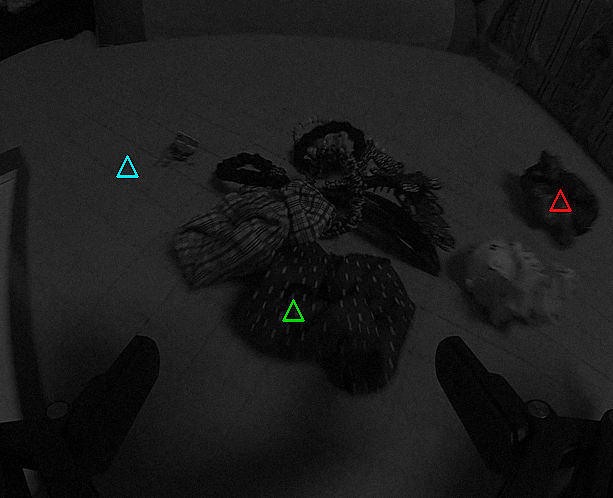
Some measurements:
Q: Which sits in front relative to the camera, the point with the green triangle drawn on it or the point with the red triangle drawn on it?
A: the point with the green triangle drawn on it
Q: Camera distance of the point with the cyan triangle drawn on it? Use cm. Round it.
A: around 23 cm
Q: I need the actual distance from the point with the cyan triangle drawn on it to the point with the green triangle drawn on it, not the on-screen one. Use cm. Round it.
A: around 19 cm
